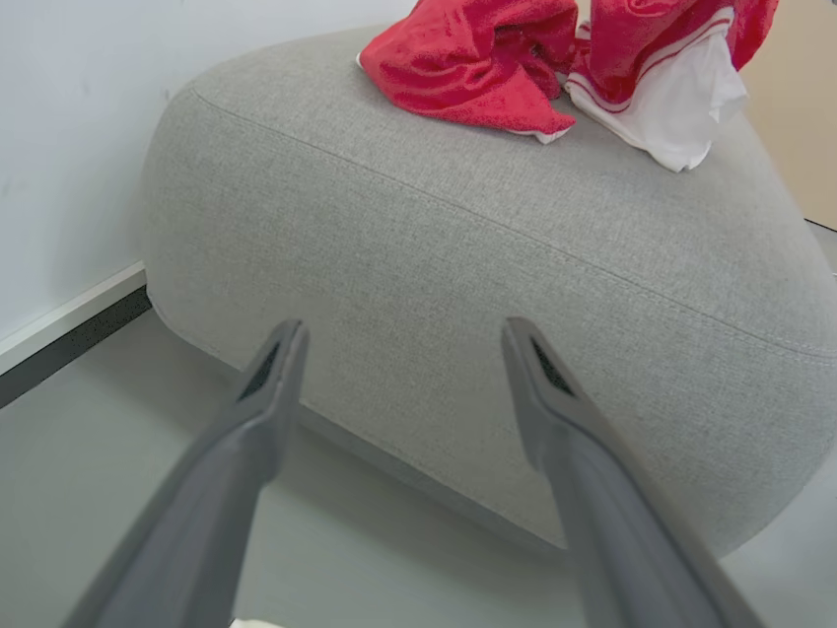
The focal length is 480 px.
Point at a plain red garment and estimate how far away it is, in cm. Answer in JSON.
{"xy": [477, 40], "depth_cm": 34.0}
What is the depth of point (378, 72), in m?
0.35
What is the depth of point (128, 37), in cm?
44.5
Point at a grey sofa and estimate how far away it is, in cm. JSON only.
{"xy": [502, 244], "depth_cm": 30.7}
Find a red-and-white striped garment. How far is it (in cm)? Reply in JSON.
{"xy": [650, 8], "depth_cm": 30.7}
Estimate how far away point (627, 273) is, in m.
0.29
